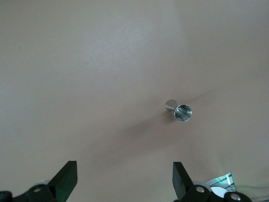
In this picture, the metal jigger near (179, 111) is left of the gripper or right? To grasp the metal jigger near (179, 111), the jaws have to slide right.
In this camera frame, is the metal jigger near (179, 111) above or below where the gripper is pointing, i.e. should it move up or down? In image space, the end effector points at the metal jigger near (179, 111) after moving up.
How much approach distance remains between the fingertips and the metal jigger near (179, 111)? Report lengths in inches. In the gripper's forward direction, the gap from the tips to the metal jigger near (179, 111) measures 11.3 inches.
